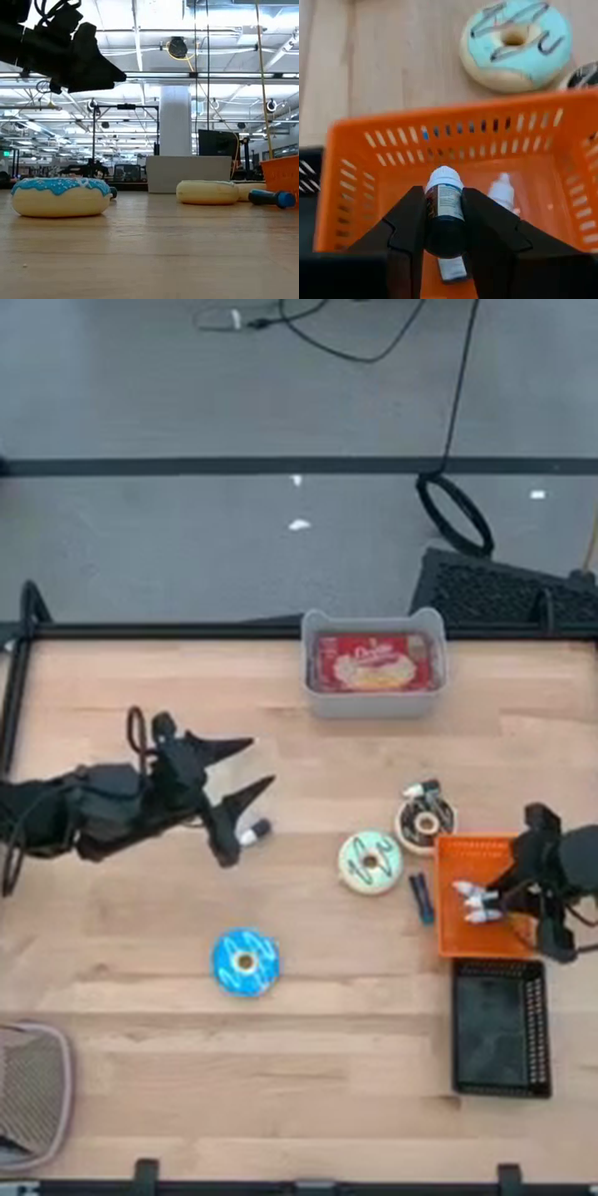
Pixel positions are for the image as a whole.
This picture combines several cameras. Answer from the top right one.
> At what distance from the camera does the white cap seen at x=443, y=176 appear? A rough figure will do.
Approximately 4 inches.
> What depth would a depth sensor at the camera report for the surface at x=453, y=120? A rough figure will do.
Approximately 6 inches.
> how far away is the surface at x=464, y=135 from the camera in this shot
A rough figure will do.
Approximately 7 inches.
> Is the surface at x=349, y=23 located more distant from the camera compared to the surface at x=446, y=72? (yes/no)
Yes.
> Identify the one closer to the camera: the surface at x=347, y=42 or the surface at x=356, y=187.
The surface at x=356, y=187.
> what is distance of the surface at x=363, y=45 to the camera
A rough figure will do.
Approximately 10 inches.
